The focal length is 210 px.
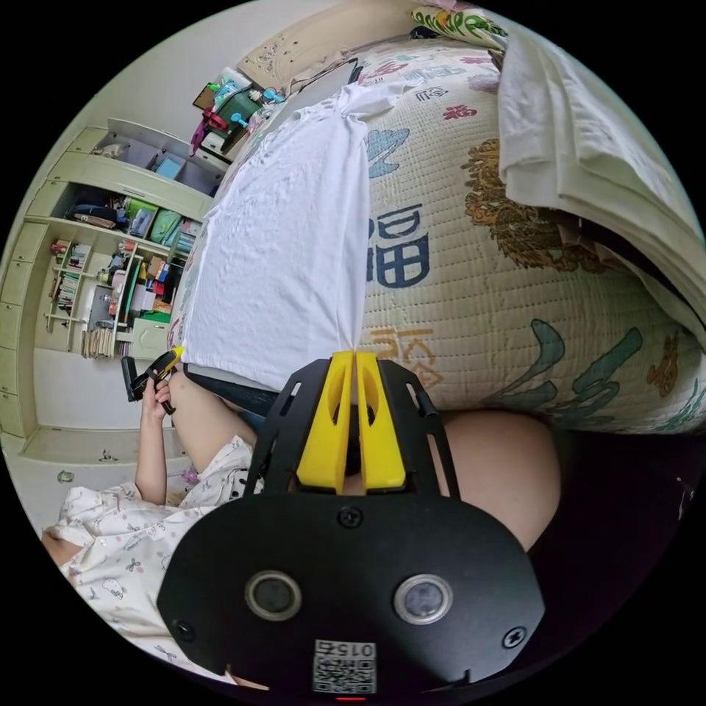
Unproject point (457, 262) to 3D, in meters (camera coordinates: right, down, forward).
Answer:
(0.086, -0.080, 0.151)

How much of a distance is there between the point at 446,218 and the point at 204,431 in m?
0.685

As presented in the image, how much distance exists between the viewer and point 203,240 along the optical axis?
0.643m

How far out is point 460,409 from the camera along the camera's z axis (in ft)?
0.595

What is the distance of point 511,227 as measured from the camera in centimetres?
12.5

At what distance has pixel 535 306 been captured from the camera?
119mm

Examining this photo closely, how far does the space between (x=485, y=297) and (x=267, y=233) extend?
1.066ft

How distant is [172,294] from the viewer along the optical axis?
213.0 centimetres

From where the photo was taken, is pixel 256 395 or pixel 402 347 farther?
pixel 256 395

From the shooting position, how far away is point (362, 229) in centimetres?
20.8

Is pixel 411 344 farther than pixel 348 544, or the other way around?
pixel 411 344

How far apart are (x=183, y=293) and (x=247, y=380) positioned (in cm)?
75.2

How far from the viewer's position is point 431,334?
0.169m

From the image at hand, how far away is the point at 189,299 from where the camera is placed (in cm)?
59.2

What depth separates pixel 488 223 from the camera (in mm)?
135

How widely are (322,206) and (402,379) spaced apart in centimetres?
25.9

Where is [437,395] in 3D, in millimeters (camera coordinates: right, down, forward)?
(79, 36, 186)

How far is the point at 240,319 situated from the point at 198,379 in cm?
24.6

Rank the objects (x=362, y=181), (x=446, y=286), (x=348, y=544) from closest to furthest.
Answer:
(x=348, y=544) → (x=446, y=286) → (x=362, y=181)

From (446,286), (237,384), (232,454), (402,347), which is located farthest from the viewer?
(232,454)

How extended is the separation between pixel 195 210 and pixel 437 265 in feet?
10.599

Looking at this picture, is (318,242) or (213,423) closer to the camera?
(318,242)

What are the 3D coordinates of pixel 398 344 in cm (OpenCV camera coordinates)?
(4.0, -1.2, 18.6)
